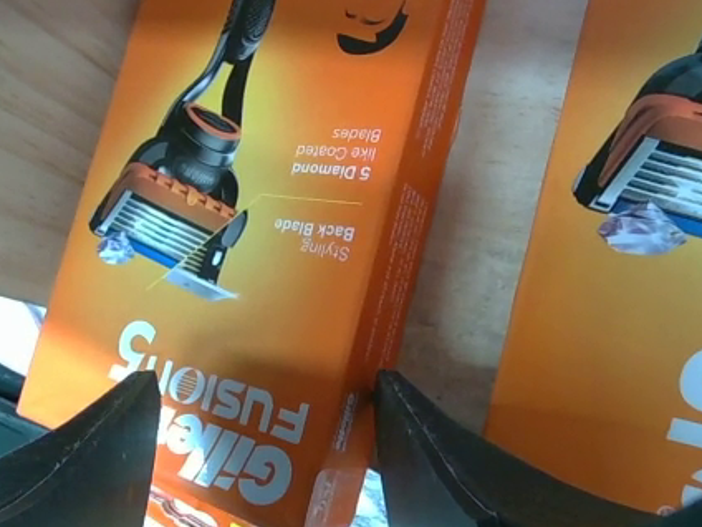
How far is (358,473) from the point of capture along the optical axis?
0.151 metres

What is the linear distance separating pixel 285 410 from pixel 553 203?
0.232 ft

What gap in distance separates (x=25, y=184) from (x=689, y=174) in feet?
0.571

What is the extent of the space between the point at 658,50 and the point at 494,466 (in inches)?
3.54

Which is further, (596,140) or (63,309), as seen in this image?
(63,309)

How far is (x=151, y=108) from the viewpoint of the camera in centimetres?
18.7

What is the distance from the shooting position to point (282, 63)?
6.66 inches

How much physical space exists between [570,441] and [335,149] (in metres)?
0.081

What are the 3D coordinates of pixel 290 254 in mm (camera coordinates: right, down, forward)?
(-14, -2, 151)

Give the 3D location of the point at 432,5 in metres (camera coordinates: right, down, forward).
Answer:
(0.018, -0.059, 0.154)

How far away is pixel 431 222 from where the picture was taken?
0.540 ft

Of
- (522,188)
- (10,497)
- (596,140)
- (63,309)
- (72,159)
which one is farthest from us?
(72,159)

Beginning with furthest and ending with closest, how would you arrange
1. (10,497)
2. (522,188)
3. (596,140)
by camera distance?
(522,188) > (596,140) > (10,497)

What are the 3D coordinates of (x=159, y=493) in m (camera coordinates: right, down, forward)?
(-0.047, 0.056, 0.153)

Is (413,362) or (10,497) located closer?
(10,497)

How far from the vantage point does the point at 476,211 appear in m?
0.159

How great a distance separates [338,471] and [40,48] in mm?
148

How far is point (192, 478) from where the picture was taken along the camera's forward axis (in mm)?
147

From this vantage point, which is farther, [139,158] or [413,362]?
[139,158]

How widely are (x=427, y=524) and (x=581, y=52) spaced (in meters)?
0.100

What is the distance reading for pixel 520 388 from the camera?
0.126 metres

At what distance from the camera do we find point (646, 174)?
0.414 feet

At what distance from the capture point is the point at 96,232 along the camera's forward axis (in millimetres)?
183
